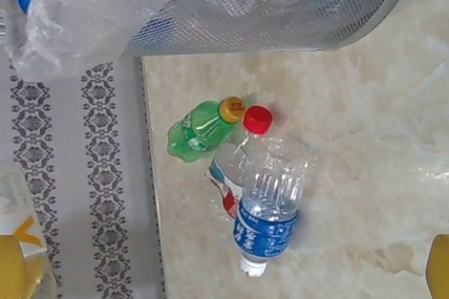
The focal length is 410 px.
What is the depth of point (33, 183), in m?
0.771
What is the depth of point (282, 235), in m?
0.436
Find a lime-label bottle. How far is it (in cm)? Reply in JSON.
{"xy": [194, 136], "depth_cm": 53.8}
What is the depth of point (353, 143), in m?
0.395
